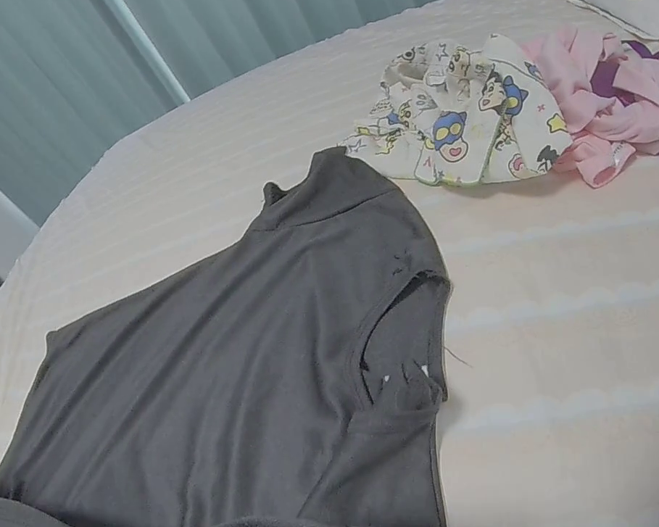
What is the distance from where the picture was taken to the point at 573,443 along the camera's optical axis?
0.18 metres

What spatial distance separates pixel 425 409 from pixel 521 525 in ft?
0.30

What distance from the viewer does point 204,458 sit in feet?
0.86

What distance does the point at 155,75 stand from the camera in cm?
160.3

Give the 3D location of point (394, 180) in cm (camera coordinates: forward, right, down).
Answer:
(43.3, 7.4, -9.6)

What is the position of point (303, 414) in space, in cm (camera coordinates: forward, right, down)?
(26.0, -1.9, 11.0)

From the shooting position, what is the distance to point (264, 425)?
26.6cm

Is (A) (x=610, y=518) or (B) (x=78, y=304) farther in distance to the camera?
(B) (x=78, y=304)

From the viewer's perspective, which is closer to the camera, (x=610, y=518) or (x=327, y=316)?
(x=610, y=518)

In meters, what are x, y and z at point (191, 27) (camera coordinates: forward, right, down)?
(1.465, -0.565, -1.025)

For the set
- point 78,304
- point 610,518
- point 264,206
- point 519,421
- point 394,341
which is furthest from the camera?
point 78,304

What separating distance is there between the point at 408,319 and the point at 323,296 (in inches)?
3.22

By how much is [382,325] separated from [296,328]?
3.02 inches

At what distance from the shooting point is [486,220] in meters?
0.34

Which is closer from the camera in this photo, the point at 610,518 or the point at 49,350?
the point at 610,518

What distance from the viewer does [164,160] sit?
2.978 ft

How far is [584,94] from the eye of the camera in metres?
0.32

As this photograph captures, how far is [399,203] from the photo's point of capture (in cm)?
38.0

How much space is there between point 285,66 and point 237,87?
168 millimetres

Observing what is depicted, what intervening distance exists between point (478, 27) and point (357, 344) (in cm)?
79.9

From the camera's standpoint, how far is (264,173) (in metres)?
0.59

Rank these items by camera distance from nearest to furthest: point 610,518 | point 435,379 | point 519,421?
point 610,518, point 519,421, point 435,379

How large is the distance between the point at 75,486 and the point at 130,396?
11.2cm
